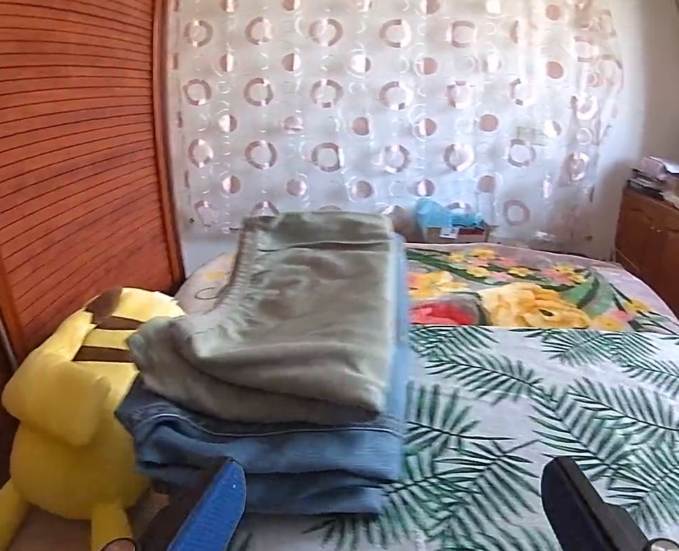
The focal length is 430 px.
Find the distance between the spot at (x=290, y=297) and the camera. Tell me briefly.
Looks like 11.6 in.
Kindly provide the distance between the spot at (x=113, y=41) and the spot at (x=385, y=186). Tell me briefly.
Approximately 57.5 in.
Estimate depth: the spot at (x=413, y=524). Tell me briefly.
I'd estimate 8.4 in.
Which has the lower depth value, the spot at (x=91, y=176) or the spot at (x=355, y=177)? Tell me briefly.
the spot at (x=91, y=176)
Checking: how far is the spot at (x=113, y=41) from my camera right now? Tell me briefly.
It's about 31.1 in away.
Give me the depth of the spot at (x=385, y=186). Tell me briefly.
80.3 in or so.
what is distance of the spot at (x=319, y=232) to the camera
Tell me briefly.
Around 14.5 in.
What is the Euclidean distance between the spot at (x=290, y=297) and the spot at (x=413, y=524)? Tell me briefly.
I'd say 6.6 in.
